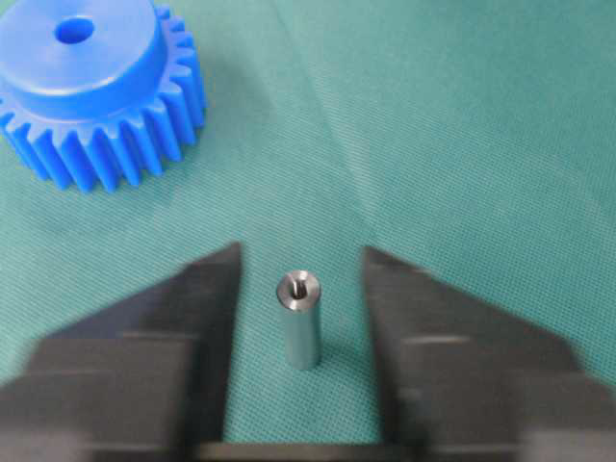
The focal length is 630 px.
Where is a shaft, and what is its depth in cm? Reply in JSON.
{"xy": [301, 321], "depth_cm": 16.7}
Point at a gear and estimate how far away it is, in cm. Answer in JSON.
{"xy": [97, 87], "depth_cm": 20.7}
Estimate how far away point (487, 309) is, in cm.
10.7
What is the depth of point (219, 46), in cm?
27.6
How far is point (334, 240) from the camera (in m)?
0.23
